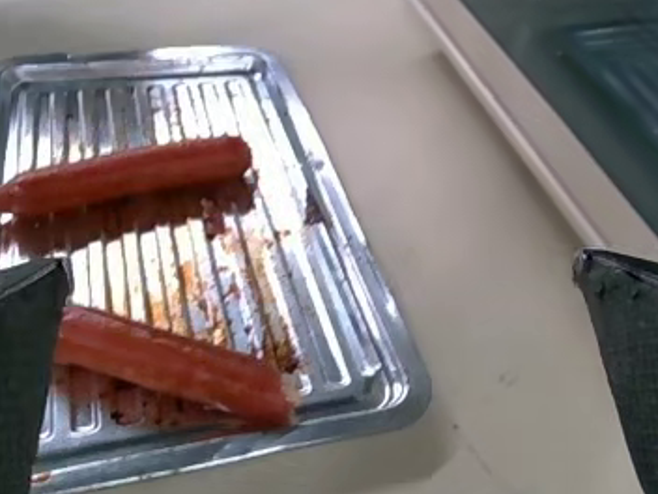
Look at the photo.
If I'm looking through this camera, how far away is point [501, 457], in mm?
Roughly 225 mm
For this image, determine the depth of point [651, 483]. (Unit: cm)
Roughly 8.6 cm
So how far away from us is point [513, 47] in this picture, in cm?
Roughly 32.0 cm
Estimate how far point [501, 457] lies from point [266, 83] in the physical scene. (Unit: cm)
Roughly 22.1 cm
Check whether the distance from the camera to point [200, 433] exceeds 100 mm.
Yes
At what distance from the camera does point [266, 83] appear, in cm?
Roughly 37.0 cm
